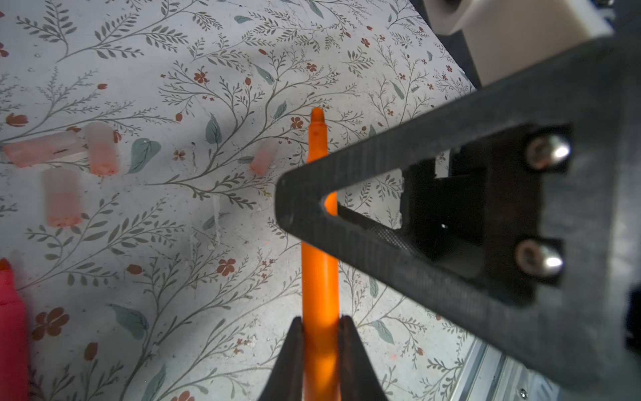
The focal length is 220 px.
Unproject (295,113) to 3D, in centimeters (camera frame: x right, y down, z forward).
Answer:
(-3.0, -9.5, 26.5)

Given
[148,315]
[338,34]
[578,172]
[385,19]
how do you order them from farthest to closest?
[385,19]
[338,34]
[148,315]
[578,172]

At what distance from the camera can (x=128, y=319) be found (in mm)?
155

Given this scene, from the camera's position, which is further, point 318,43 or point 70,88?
point 318,43

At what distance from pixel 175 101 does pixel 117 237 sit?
0.125m

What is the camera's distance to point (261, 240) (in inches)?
8.12

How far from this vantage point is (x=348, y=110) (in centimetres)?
30.1

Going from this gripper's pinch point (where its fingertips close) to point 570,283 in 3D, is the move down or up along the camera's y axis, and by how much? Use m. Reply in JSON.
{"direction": "up", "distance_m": 0.035}

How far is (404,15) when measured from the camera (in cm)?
44.0

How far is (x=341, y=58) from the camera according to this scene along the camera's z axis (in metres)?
0.327

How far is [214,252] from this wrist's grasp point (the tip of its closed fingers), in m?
0.130

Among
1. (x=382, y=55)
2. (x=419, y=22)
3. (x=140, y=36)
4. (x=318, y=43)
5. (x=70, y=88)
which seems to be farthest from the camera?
(x=419, y=22)

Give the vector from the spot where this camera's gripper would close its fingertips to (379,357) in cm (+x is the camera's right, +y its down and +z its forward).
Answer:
(5.6, 8.8, 12.0)

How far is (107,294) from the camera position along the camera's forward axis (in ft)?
0.509

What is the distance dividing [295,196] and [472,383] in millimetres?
311

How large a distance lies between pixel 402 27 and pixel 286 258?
17.75 inches

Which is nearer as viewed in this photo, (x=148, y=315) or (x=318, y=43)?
(x=148, y=315)

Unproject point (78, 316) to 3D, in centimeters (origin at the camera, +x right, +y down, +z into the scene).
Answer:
(-15.8, 7.1, 14.6)

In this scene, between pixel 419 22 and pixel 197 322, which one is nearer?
pixel 197 322

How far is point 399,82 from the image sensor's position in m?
0.364

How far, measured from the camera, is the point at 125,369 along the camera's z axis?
0.483 ft

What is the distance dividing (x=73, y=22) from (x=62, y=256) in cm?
19.7

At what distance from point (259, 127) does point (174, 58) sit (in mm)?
104

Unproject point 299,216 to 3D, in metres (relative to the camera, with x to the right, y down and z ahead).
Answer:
(-0.006, 0.004, 0.066)

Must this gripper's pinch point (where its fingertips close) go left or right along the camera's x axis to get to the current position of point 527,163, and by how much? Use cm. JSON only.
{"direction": "right", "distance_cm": 4.8}

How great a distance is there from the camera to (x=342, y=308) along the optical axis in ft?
0.704

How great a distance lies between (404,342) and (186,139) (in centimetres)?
28.1
